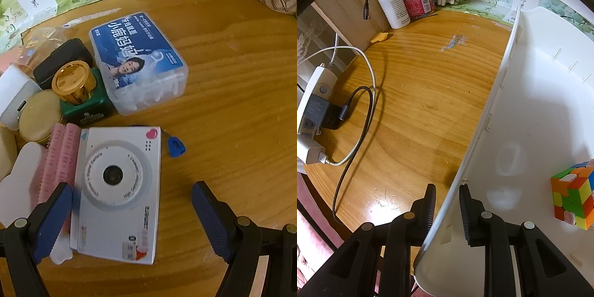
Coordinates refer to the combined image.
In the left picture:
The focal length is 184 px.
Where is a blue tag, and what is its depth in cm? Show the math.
Pixel: (176, 146)
Opposite edges: (173, 136), (179, 156)
Size in pixels = sqrt((179 - 173)**2 + (156 - 136)**2) = 21 px
True size ~ 1.5 cm
Depth = focal length * true size / size in pixels = 184 * 1.5 / 21 = 13.1 cm
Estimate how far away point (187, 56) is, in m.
0.157
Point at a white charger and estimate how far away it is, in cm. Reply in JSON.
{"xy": [12, 97], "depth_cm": 14.6}
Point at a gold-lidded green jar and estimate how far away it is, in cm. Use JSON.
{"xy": [78, 88], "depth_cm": 11.5}
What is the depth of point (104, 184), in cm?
10.8
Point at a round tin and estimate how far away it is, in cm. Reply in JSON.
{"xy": [40, 118], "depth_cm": 14.5}
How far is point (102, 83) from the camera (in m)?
0.133
